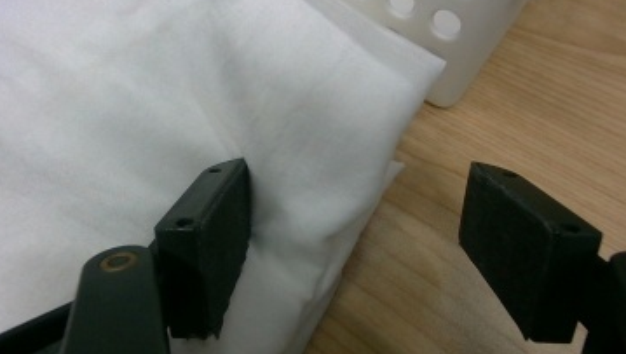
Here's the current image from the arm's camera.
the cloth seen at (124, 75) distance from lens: 0.127 m
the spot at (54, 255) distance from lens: 0.096 m
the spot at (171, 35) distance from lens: 0.130 m
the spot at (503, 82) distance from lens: 0.150 m
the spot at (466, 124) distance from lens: 0.141 m
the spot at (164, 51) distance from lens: 0.128 m
